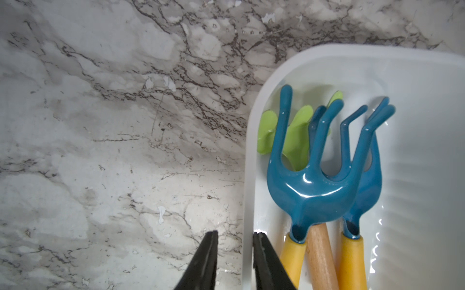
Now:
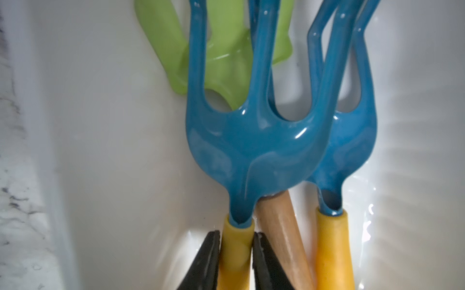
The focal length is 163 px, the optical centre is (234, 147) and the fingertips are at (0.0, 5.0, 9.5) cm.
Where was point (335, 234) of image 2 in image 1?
[354, 251]
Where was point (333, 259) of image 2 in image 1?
[352, 269]
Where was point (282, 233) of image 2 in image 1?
[321, 248]
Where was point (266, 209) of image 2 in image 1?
[312, 231]
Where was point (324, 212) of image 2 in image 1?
[347, 235]
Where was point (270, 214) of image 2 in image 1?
[314, 235]
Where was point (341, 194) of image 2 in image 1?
[359, 224]
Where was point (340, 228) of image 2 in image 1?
[357, 247]
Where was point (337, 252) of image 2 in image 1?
[355, 264]
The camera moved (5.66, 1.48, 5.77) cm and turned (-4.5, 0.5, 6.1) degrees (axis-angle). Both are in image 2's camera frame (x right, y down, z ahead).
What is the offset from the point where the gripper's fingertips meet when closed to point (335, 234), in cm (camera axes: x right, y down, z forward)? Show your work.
In image 1: (354, 251)
Lens distortion: small
With the camera's turn undone = (354, 251) rotated by (4.5, -0.5, -6.1) degrees = (356, 221)
Parallax in x = 356 - 335 = 21 px
Pixels from centre = 356 - 234 = 122 px
Depth = (focal length × move right - pixels from centre × move ahead) / parallax = (163 × 5.66 - 122 × 5.77) / 21 = (922.58 - 703.94) / 21 = 218.64 / 21 = 10.4 cm
Right of the camera ≈ 6.5 cm
Down from the camera ≈ 5.2 cm
Offset = (right, down, depth) - fingertips = (6.5, 5.2, 10.4) - (0.0, 5.0, 9.5) = (6.5, 0.2, 0.9) cm
Between the fingers? no
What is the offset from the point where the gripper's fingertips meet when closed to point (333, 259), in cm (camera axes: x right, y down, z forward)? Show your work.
In image 1: (352, 269)
Lens distortion: small, but non-square pixels can throw off triangulation
Estimated depth ≈ 10.1 cm
Right of the camera ≈ 6.2 cm
Down from the camera ≈ 6.5 cm
Offset = (right, down, depth) - fingertips = (6.2, 6.5, 10.1) - (0.0, 5.0, 9.5) = (6.2, 1.5, 0.6) cm
Between the fingers? no
